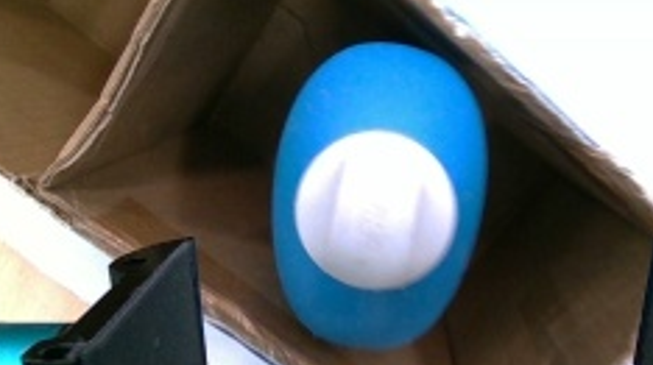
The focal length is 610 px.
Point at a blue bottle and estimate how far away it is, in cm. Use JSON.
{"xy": [383, 149], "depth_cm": 11.2}
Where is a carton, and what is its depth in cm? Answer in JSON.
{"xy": [34, 37], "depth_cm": 24.3}
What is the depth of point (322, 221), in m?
0.117
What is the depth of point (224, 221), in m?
0.211
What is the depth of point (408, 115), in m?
0.129
